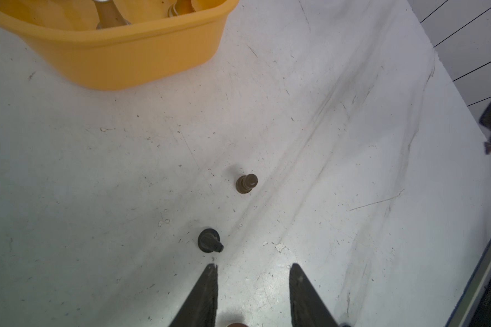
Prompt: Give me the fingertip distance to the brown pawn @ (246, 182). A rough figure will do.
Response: Around 0.07 m, I'd say.

